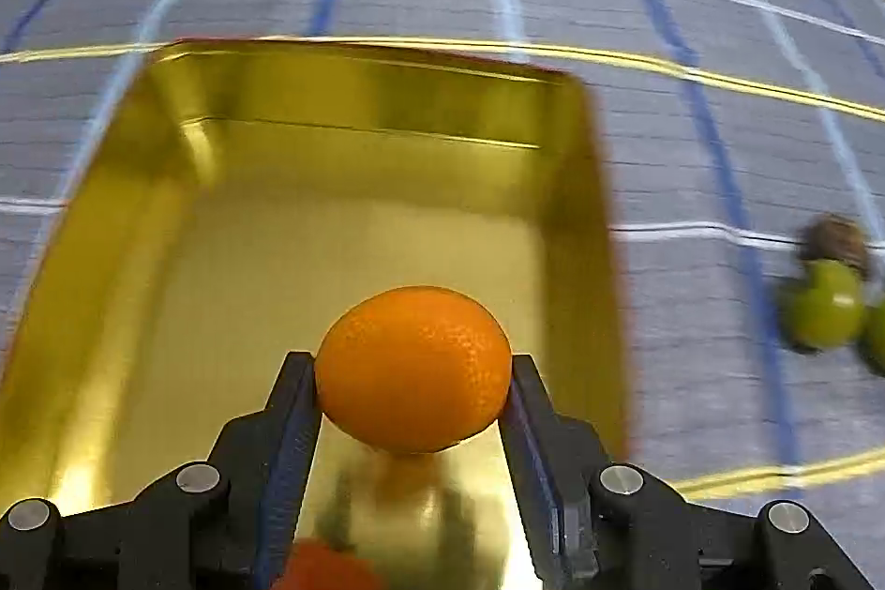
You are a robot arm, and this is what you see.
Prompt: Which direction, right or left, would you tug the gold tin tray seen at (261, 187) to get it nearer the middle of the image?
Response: right

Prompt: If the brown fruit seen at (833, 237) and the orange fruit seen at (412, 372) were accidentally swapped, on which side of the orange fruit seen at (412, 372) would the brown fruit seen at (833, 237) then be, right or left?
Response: left

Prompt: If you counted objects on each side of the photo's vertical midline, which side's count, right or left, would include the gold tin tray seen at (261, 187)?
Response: left

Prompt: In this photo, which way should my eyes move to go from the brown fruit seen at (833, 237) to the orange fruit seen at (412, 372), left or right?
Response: left

